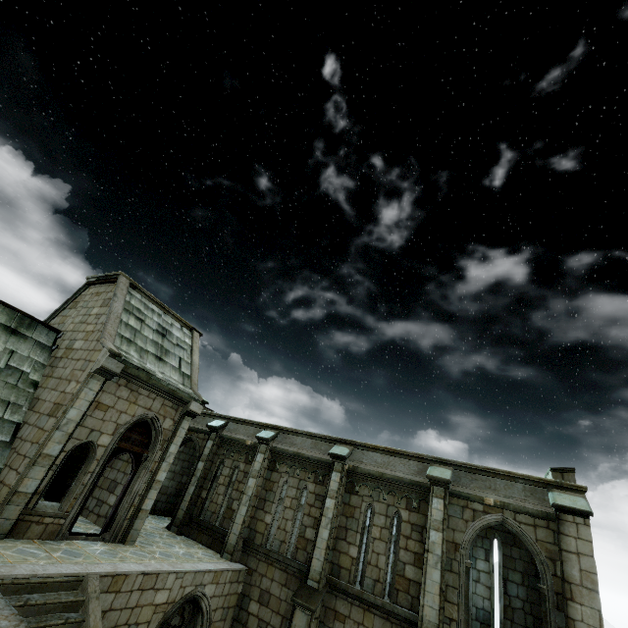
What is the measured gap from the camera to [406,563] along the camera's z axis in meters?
10.1

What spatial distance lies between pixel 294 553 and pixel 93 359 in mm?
9814

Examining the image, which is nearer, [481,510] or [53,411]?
[53,411]

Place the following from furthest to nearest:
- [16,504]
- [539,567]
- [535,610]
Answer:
[535,610], [539,567], [16,504]

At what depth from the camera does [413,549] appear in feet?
33.6

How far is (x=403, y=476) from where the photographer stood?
11.3 metres

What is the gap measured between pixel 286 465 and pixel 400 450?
5.05 metres

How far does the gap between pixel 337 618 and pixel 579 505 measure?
8.05 m

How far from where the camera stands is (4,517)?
760 centimetres

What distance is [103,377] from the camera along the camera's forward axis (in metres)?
9.58

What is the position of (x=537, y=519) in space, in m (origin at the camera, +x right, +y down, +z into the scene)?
(6.57, 6.05, 9.24)

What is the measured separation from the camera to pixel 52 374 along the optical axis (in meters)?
10.4

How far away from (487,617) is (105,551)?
1255cm

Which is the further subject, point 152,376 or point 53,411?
point 152,376

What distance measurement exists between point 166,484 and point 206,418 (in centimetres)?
401

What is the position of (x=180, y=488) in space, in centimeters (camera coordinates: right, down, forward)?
(-743, 966, 1742)

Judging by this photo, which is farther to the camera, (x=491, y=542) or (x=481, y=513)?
(x=491, y=542)

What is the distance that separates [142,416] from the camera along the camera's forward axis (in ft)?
35.2

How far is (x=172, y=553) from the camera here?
35.2 ft

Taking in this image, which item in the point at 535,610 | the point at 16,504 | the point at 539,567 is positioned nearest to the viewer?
the point at 16,504

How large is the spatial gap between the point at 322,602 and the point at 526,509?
7.16m

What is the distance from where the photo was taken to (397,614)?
30.8 feet

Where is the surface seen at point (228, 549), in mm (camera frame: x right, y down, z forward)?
(-3352, 9213, 12258)
